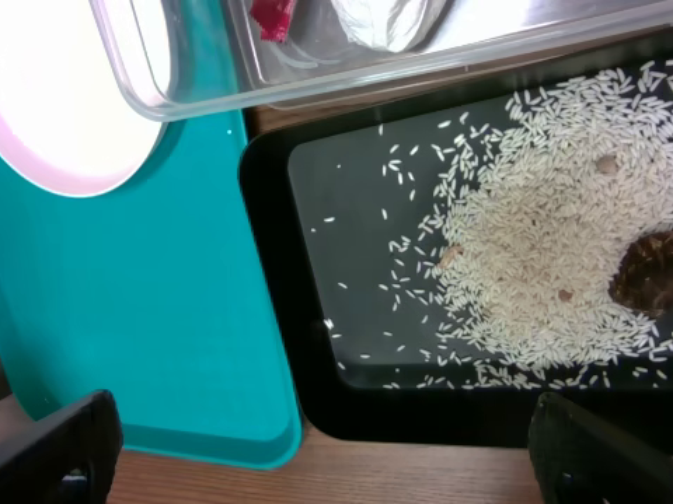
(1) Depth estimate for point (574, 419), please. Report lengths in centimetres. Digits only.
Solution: 8.1
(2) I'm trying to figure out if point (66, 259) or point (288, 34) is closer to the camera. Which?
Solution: point (288, 34)
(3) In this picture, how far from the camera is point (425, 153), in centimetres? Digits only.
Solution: 24.6
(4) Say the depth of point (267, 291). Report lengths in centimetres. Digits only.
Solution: 26.7
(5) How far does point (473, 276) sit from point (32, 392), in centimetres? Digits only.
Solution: 42.1
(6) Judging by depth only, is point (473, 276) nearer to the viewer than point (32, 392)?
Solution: yes
